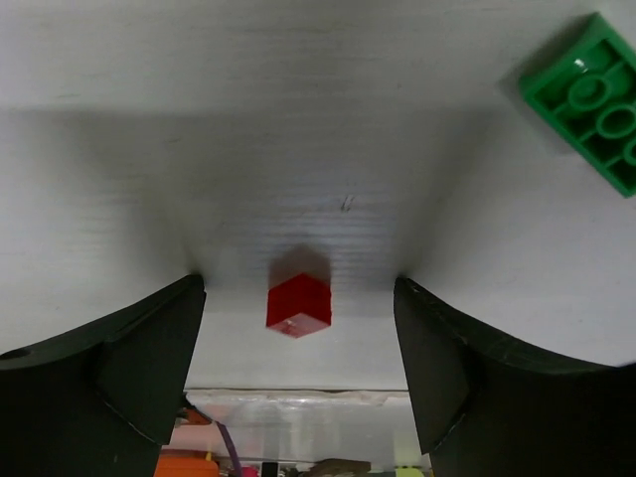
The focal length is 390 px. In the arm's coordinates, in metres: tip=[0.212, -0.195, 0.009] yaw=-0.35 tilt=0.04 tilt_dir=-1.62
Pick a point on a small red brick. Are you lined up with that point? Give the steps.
Small red brick: pixel (298, 305)
Where the gripper would land: (296, 286)
Offset right in the picture ~ 0.001 m
Offset up in the picture ~ 0.004 m
Picture right, in the arm's axes = (cos(yaw), sin(yaw)) = (cos(-0.35), sin(-0.35)) = (0.939, -0.343)
Picture up, in the arm's axes = (-sin(yaw), cos(yaw)) = (0.343, 0.939)
Move = offset right * picture right + offset up * picture up = 0.001 * (0.939, -0.343) + 0.004 * (0.343, 0.939) = (0.002, 0.003) m
Target = tip + move = (0.212, -0.195) + (0.002, 0.003) = (0.214, -0.192) m
Distance to move = sqrt(0.002**2 + 0.003**2) = 0.004 m
Lined up (within 0.02 m)? 0.004 < 0.02, so yes
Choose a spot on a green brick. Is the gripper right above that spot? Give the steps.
Green brick: pixel (591, 99)
Where the gripper would land: (296, 286)
Offset right in the picture ~ 0.059 m
Offset up in the picture ~ 0.087 m
Picture right, in the arm's axes = (cos(yaw), sin(yaw)) = (cos(-0.35), sin(-0.35)) = (0.939, -0.343)
Picture up, in the arm's axes = (-sin(yaw), cos(yaw)) = (0.343, 0.939)
Move = offset right * picture right + offset up * picture up = 0.059 * (0.939, -0.343) + 0.087 * (0.343, 0.939) = (0.085, 0.061) m
Target = tip + move = (0.212, -0.195) + (0.085, 0.061) = (0.297, -0.134) m
Distance to move = sqrt(0.085**2 + 0.061**2) = 0.105 m
Lined up (within 0.02 m)? 0.105 >= 0.02, so no
